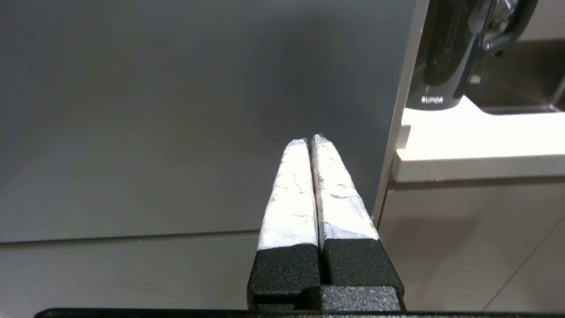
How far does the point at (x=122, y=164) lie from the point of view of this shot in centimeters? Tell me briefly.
Close to 29.8 centimeters.
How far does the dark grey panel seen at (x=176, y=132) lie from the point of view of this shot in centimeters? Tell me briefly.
Close to 27.4 centimeters.
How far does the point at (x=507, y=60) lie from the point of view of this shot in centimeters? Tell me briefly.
Close to 79.1 centimeters.
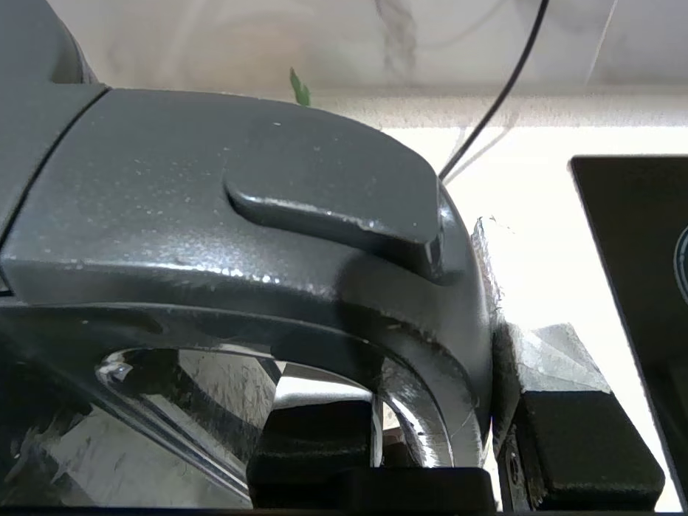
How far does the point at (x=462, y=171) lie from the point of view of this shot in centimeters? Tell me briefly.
Close to 53.7 centimeters.
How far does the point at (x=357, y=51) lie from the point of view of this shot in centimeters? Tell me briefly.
Close to 51.4 centimeters.
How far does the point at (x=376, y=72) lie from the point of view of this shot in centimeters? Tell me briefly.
Close to 53.3 centimeters.
